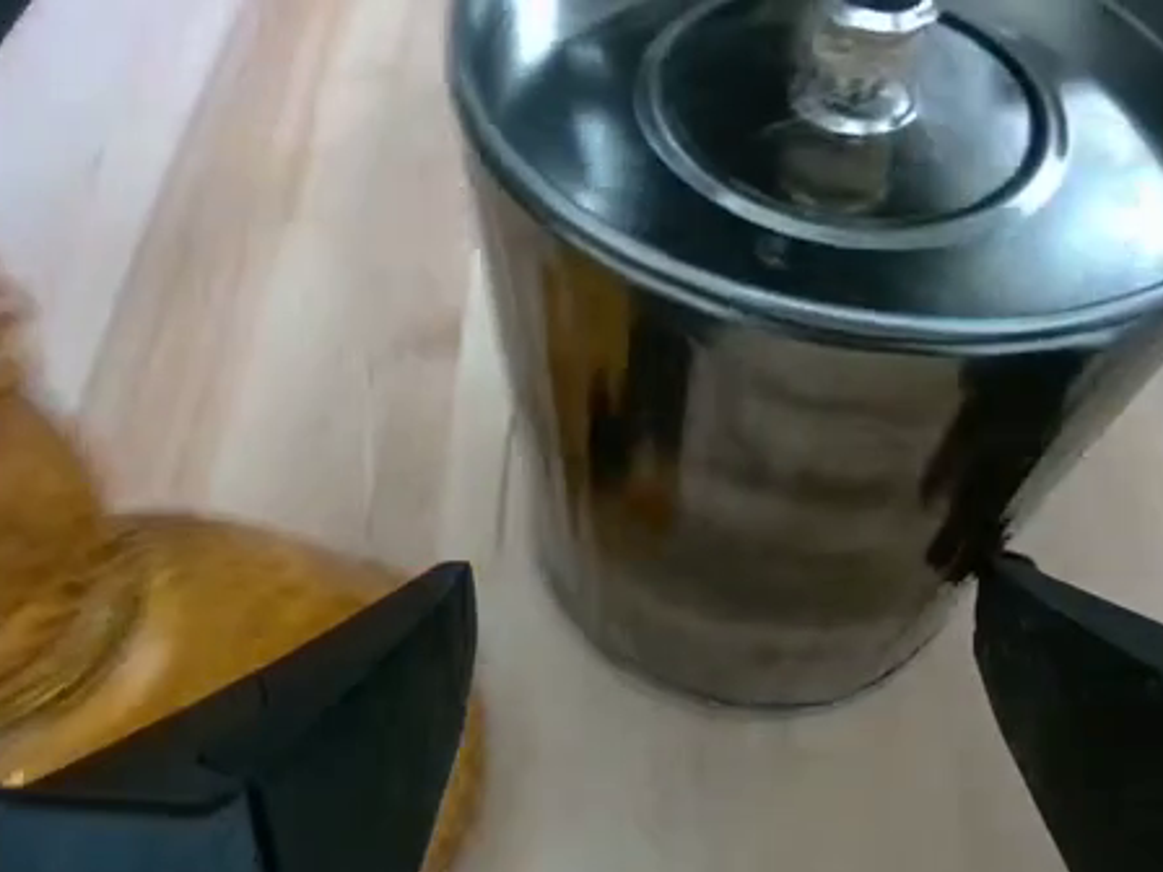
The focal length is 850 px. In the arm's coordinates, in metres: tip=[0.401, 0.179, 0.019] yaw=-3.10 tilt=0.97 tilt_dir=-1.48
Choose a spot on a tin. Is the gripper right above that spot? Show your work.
Tin: pixel (873, 338)
Spot straight below the gripper: (745, 606)
Offset right in the image: about 0.009 m
Offset up in the image: about -0.004 m
Image right, in the arm's axes = (cos(yaw), sin(yaw)) = (cos(-3.10), sin(-3.10)) = (-0.999, -0.042)
Image up, in the arm's axes = (-sin(yaw), cos(yaw)) = (0.042, -0.999)
Move = offset right * image right + offset up * image up = 0.009 * (-0.999, -0.042) + (-0.004) * (0.042, -0.999) = (-0.009, 0.004) m
New position = tip + move = (0.401, 0.179) + (-0.009, 0.004) = (0.392, 0.183) m
Length of the move = sqrt((-0.009)^2 + 0.004^2) = 0.010 m
Lined up (within 0.02 m)? 0.010 < 0.02, so yes
